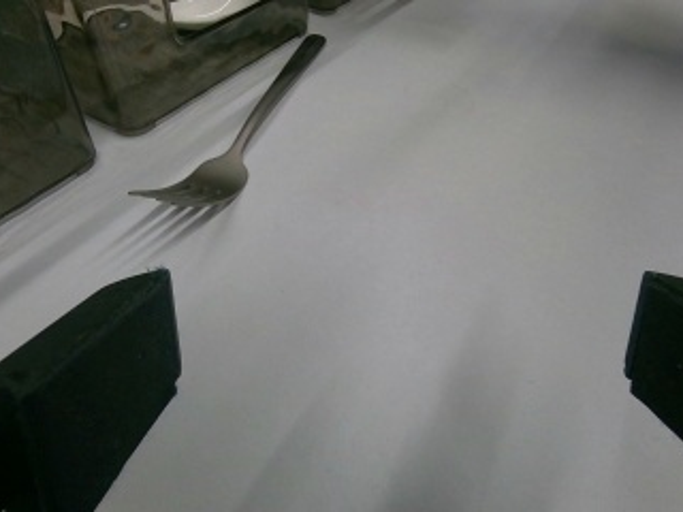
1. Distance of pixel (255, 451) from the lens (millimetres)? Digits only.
130
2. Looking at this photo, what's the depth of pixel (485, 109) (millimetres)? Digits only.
255
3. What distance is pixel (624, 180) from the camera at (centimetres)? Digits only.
22.4
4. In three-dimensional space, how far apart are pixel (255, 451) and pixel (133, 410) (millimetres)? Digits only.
61
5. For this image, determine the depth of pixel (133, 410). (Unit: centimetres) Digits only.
7.7
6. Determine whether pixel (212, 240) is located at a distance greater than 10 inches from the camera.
No.
